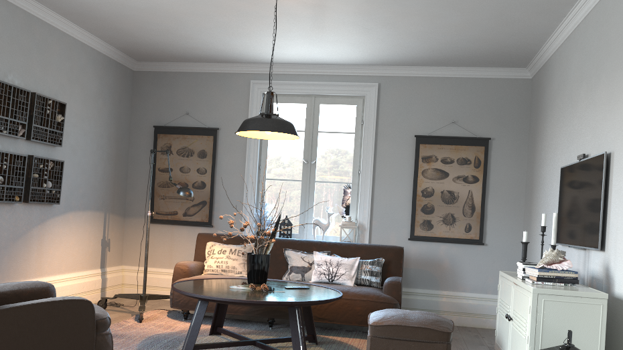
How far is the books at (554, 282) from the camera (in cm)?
352.3
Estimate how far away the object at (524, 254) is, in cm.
396.9
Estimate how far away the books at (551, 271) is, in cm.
351.4
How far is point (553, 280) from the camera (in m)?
3.499
